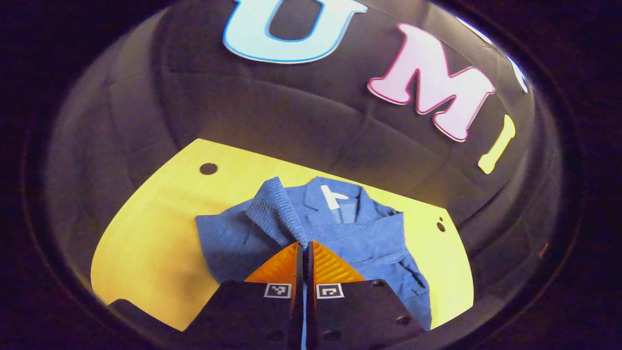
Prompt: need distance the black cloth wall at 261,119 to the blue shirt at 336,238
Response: roughly 0.406 m

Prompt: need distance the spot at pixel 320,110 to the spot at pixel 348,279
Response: roughly 0.428 m

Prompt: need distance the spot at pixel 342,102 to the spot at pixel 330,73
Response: roughly 0.091 m

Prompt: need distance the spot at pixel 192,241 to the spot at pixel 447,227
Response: roughly 0.837 m

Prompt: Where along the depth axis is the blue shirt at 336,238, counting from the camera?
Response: Roughly 0.337 m.

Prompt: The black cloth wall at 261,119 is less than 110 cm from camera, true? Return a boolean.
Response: True

